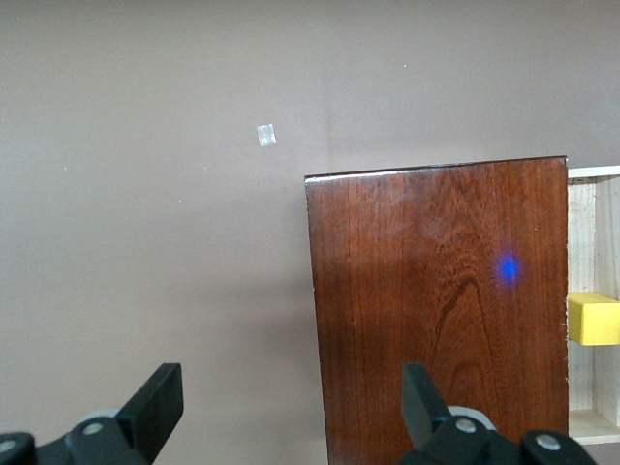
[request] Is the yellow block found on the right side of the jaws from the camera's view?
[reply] Yes
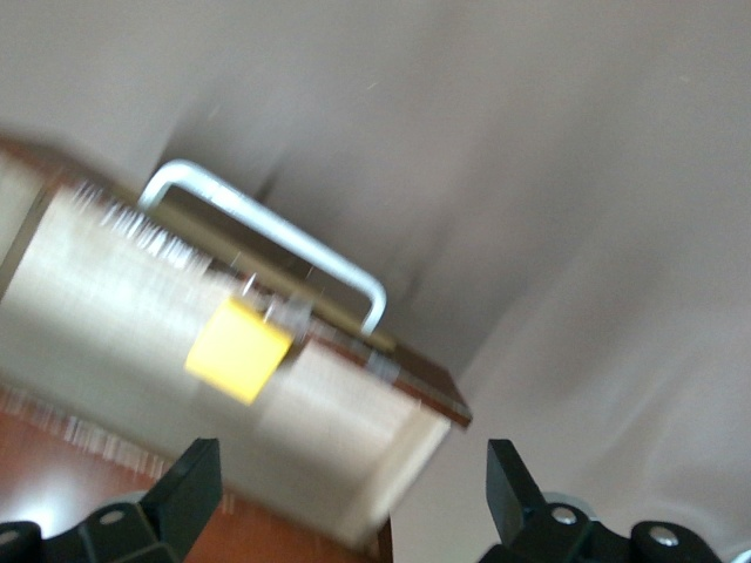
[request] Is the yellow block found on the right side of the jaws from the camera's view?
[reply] No
